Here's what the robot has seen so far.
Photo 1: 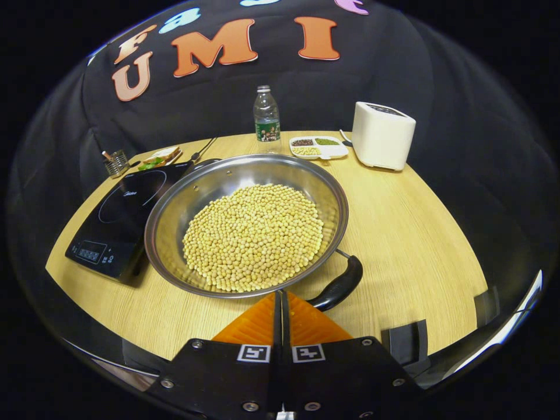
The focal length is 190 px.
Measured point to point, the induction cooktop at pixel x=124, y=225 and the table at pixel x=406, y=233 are 18.4 inches apart.
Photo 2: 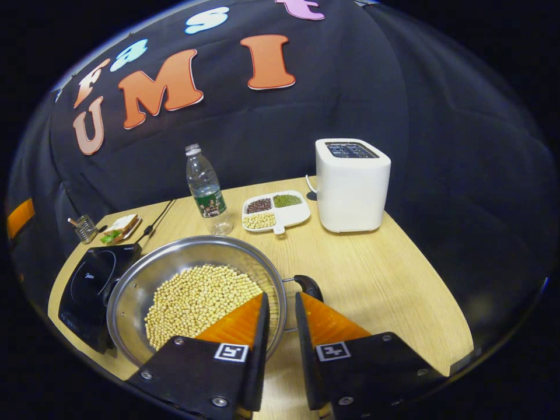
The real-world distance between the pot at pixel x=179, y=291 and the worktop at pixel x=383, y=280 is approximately 12.7 inches.
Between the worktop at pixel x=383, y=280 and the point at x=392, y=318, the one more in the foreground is the point at x=392, y=318.
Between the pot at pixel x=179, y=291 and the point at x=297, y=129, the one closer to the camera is the pot at pixel x=179, y=291.
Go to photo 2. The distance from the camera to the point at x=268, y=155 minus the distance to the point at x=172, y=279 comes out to 14.5 inches.
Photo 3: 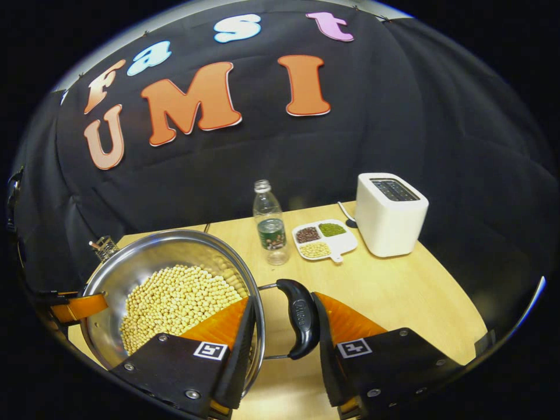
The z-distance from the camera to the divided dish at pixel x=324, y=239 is 18.5 inches.
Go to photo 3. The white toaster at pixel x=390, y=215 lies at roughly 12.9 inches from the camera.
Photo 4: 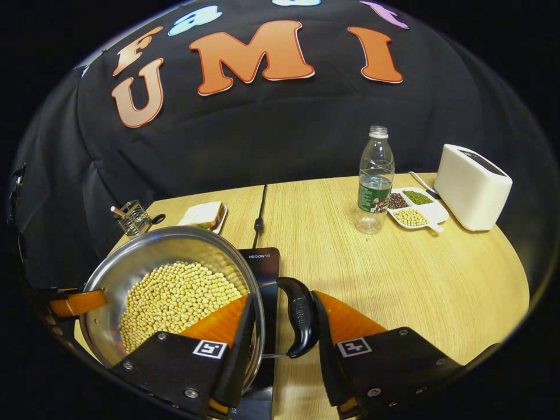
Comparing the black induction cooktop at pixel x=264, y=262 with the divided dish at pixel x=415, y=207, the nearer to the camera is the black induction cooktop.
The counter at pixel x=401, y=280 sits 9.2 inches from the camera.
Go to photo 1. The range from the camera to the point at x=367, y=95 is 21.6 inches.
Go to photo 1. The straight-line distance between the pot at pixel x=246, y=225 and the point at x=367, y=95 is 28.9 inches.
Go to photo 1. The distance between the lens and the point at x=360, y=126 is 15.5 inches.
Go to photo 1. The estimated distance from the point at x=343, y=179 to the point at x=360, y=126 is 7.2 inches.
